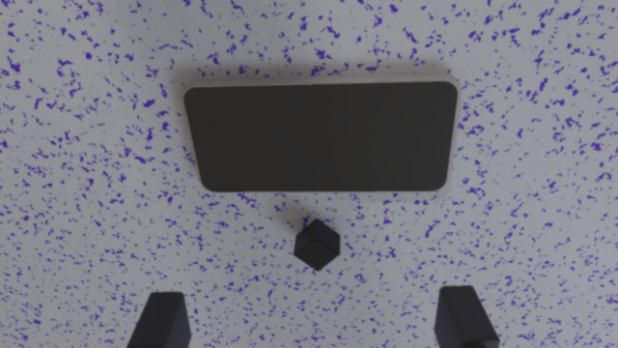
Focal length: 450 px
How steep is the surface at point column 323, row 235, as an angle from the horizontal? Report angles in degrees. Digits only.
90
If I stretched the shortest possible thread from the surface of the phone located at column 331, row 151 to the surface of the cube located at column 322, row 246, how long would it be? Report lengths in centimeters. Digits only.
2.2
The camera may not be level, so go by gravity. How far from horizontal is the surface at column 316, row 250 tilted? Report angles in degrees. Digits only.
0
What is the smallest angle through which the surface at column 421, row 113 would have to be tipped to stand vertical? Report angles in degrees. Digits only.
90
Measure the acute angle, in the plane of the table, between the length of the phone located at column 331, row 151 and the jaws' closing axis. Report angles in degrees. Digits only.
2
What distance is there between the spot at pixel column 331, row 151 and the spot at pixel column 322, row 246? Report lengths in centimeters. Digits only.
5.8
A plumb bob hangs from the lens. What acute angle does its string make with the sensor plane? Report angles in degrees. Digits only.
57
